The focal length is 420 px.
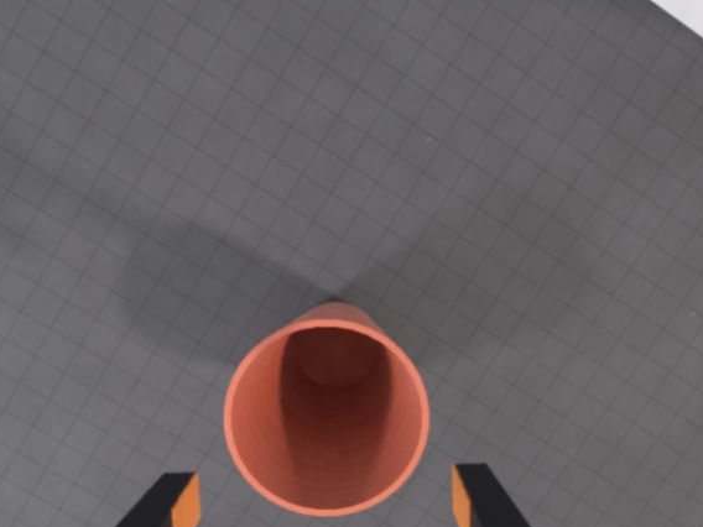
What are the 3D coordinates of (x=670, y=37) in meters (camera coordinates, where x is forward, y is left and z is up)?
(0.279, -0.216, 0.153)

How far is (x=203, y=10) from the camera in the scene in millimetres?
277

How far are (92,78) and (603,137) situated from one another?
34.9cm

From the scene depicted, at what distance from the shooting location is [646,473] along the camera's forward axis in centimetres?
30.6

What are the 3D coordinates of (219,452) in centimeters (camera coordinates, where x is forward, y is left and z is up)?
(30.4, 9.6, -13.8)

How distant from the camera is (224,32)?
27.9cm

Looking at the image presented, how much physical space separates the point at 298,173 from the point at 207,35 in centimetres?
10.8

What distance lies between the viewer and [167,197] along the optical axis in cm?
28.8

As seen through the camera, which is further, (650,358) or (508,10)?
(650,358)

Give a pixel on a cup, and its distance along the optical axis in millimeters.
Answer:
[327,413], 262 millimeters

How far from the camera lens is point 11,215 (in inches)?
11.37

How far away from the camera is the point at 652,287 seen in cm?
29.4

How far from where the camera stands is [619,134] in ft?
0.935

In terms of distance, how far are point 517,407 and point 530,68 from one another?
0.239 m

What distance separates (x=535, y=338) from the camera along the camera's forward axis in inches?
11.70

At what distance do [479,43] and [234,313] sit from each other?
0.250 metres
